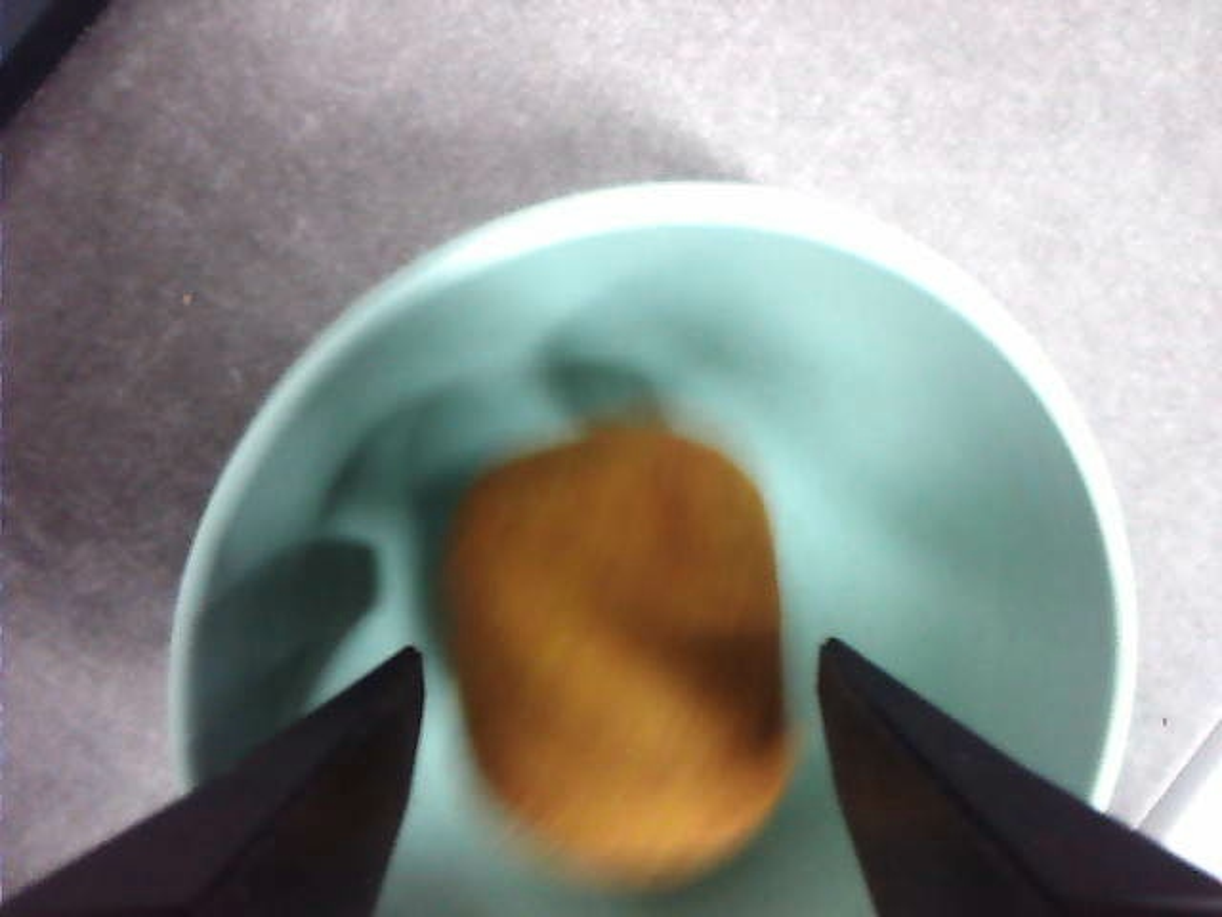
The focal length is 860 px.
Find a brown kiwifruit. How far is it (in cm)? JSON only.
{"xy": [615, 642], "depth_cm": 10.4}
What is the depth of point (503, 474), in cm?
12.1
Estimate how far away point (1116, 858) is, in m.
0.071
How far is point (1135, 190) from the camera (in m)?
0.172
